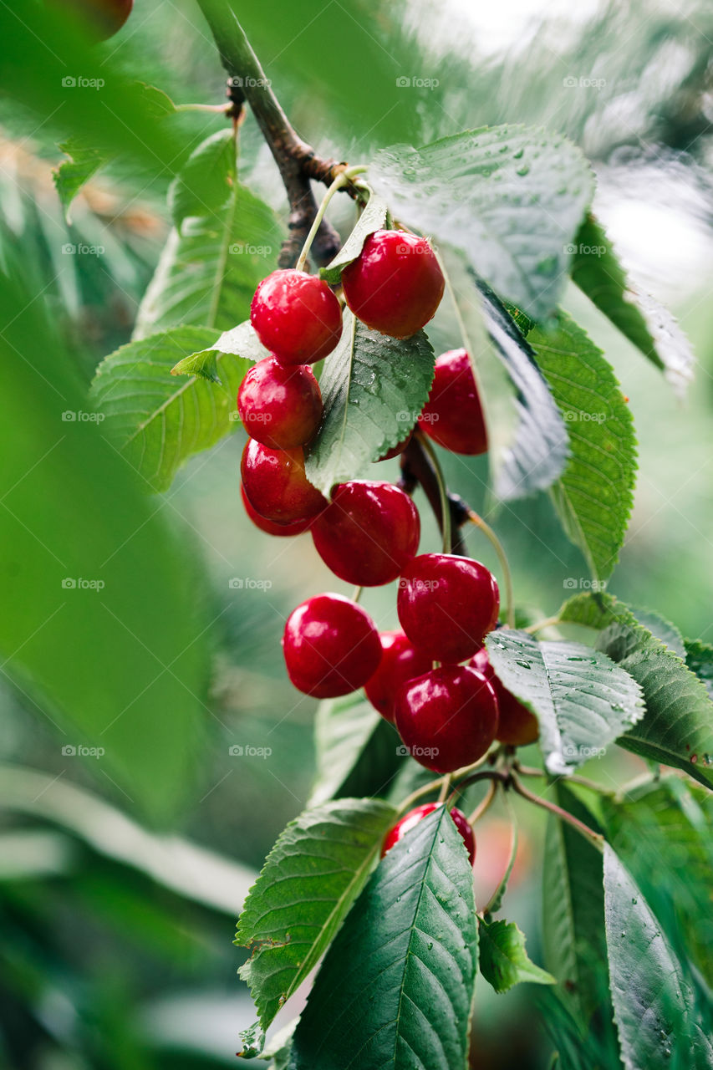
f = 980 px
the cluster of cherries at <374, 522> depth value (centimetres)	19.4
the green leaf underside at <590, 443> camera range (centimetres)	20.5
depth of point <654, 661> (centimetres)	18.9
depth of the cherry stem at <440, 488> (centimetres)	21.8
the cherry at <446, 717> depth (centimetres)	19.2
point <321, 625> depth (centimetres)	21.2
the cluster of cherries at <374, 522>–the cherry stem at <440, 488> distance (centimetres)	2.9
